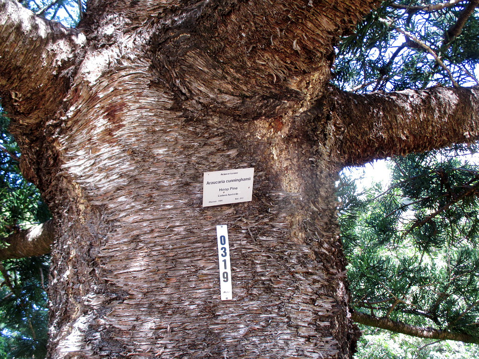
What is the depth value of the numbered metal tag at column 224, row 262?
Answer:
110.2 centimetres
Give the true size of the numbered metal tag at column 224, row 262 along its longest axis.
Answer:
17.0 centimetres
